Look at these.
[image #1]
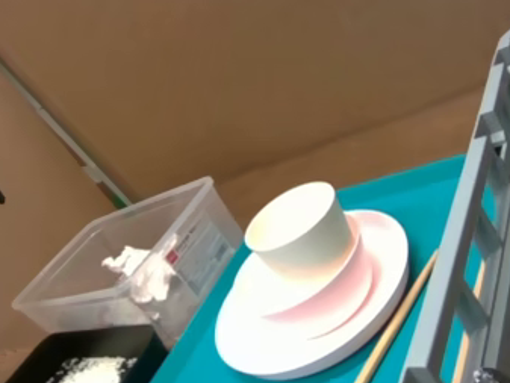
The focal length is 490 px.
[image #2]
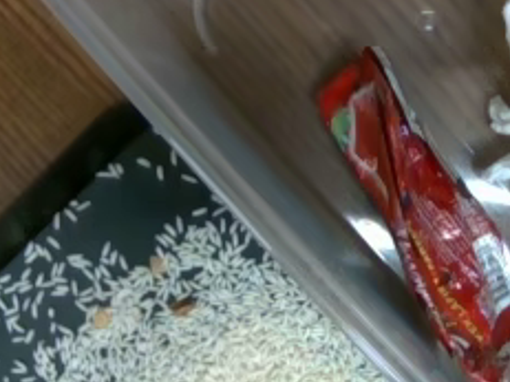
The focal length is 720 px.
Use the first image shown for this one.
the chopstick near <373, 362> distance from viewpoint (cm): 33
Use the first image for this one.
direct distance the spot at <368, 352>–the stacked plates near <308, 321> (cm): 5
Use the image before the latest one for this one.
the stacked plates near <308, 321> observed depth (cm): 36
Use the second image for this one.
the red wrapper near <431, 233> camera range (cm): 27
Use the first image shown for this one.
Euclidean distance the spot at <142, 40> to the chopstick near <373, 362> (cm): 63
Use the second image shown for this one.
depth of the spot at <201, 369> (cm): 31
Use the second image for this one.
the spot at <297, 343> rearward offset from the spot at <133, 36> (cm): 6
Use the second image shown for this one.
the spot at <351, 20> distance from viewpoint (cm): 29
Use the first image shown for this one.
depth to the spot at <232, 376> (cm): 41
